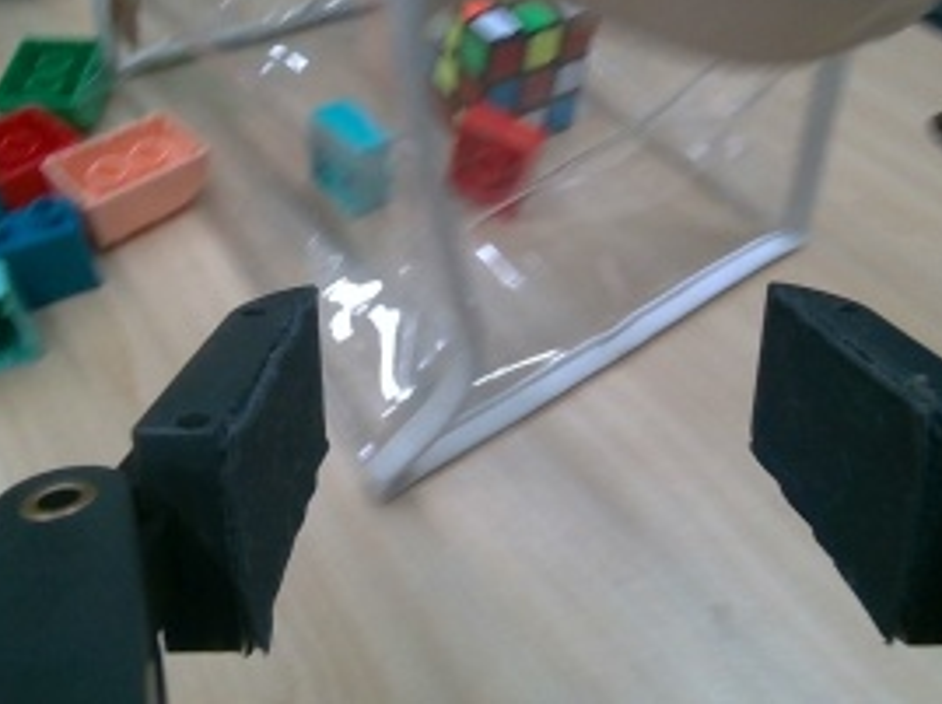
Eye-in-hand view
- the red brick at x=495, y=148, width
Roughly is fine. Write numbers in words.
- Thirty millimetres.
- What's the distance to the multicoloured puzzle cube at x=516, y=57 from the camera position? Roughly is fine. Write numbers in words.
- Two hundred ninety-eight millimetres.
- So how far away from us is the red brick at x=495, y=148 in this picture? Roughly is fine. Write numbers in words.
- Two hundred eighty-nine millimetres.
